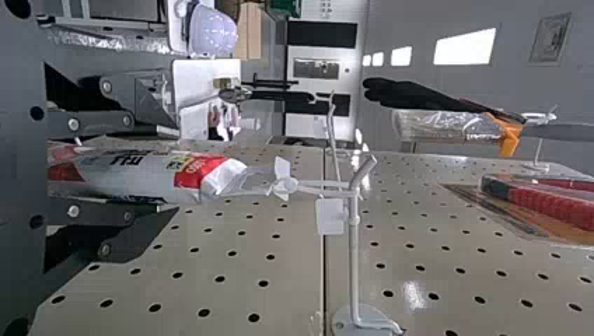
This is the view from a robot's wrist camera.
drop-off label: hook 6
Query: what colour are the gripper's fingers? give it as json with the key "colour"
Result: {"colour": "black"}
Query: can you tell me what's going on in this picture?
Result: a dark gripper is holding a plastic package near a hook on a pegboard, with other items hanging around it and a room in the background, all seen sideways.
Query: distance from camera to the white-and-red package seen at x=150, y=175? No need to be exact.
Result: Approx. 12 cm
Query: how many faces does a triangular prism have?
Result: a triangular prism has five faces.
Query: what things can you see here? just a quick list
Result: pegboard, hooks, packaged items, gripper, framed picture
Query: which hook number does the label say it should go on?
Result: hook 6
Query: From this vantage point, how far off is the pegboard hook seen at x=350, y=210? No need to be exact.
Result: Approx. 14 cm
